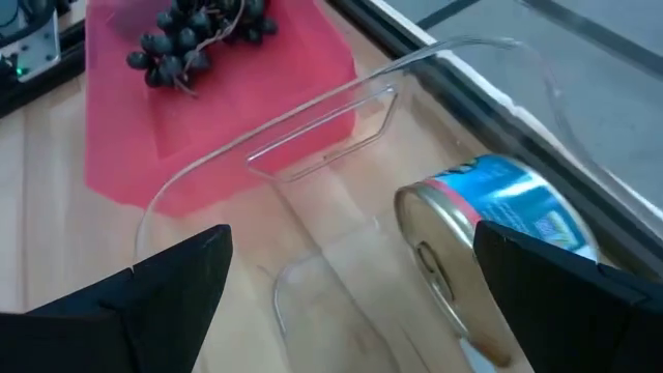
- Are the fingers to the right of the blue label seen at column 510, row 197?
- no
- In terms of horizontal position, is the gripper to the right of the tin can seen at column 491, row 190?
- no
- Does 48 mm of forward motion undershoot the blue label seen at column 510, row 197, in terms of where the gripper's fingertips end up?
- no
